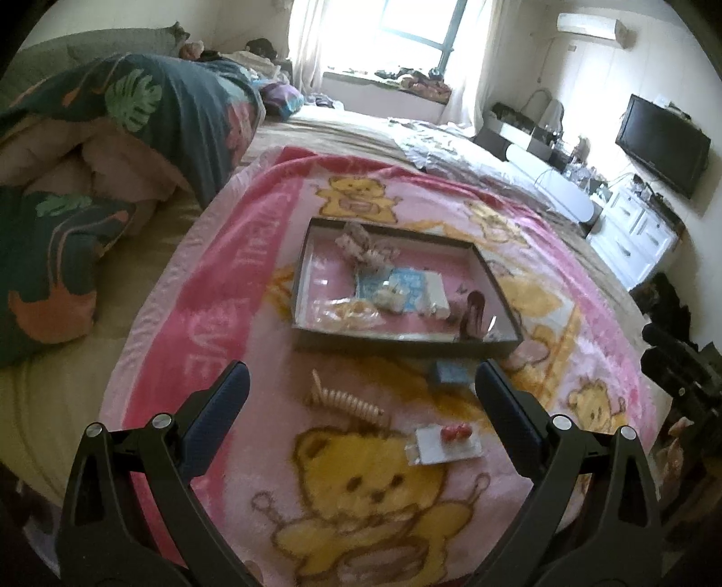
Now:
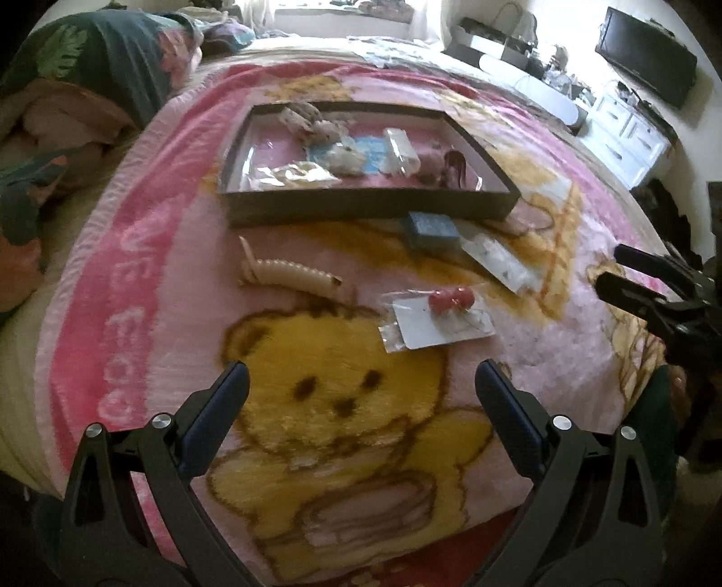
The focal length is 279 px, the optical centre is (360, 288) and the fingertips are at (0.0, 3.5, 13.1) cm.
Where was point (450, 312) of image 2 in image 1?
[454, 441]
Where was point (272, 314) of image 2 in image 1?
[332, 430]
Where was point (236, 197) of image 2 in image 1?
[307, 333]
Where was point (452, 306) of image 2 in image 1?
[456, 437]
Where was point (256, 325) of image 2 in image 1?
[320, 437]
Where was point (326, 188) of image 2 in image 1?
[376, 337]
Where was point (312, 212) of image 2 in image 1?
[361, 349]
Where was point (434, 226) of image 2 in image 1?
[452, 373]
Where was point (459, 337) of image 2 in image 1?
[457, 457]
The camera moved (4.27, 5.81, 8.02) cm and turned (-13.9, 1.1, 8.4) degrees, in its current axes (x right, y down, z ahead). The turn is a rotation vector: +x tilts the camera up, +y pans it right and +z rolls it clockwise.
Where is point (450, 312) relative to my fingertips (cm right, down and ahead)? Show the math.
Same point in image 1: (454, 441)
Lens distortion: too large to triangulate
Depth ≈ 18.2 cm
Right of the camera ≈ 6.1 cm
Down from the camera ≈ 1.7 cm
From the fingertips = (right, down, depth) - fingertips = (6.1, 1.7, 18.2) - (0.0, 3.5, 13.1) = (6.1, -1.8, 5.1) cm
Between the fingers? no
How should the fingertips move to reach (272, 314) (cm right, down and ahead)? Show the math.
Same point in image 1: (332, 430)
Lens distortion: large, but it has little effect on this depth
Corrected for the turn = (332, 430) rotated by (13.9, -1.1, -8.4) degrees = (344, 356)
Shift in x = 344 - 272 = 72 px
Pixels from centre = 344 - 360 = -16 px
Depth = (focal length * move right - pixels from centre * move ahead) / shift = (279 * 4.27 - (-16) * 8.02) / 72 = (1191.33 - (-128.32)) / 72 = 1319.65 / 72 = 18.3 cm
Right of the camera ≈ -6.0 cm
Down from the camera ≈ 1.8 cm
From the fingertips = (right, down, depth) - fingertips = (-6.0, 1.8, 18.3) - (0.0, 3.5, 13.1) = (-6.0, -1.7, 5.2) cm
Between the fingers? no
